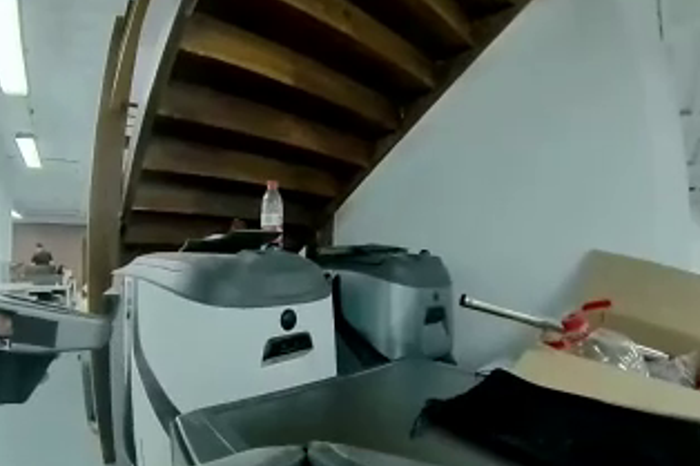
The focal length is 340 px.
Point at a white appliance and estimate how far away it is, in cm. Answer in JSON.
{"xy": [215, 328], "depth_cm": 69.4}
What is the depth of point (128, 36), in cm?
121.6
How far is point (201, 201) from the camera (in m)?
1.713
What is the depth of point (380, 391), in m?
0.539
